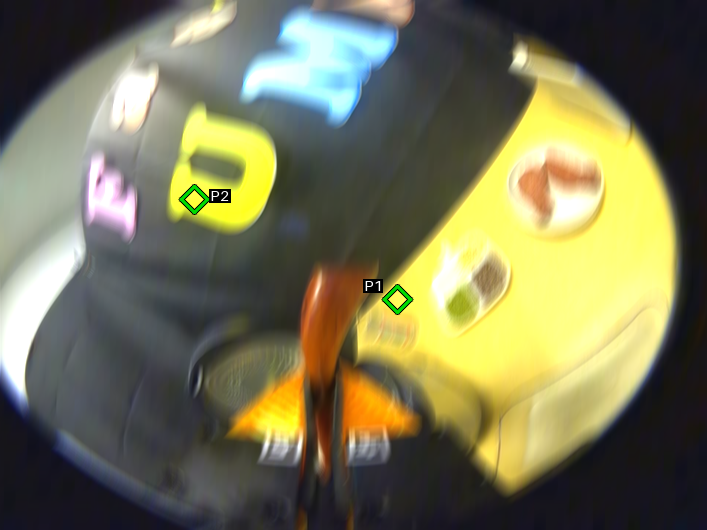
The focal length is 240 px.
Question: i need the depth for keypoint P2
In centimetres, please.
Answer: ~54.9cm.

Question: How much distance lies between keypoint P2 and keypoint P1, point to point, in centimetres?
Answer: ~67.2cm.

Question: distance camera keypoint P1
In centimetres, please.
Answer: ~64.6cm.

